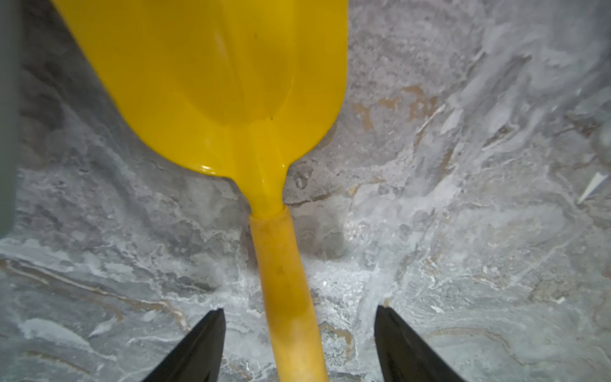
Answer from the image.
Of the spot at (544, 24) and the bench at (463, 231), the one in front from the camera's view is the spot at (544, 24).
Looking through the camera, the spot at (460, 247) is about 12.3 cm away.
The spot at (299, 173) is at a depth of 9.0 cm.
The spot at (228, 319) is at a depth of 11.3 cm.
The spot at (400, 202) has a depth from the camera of 10.4 cm.
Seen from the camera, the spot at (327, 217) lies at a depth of 10.0 cm.
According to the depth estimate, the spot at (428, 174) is 10.1 cm from the camera.
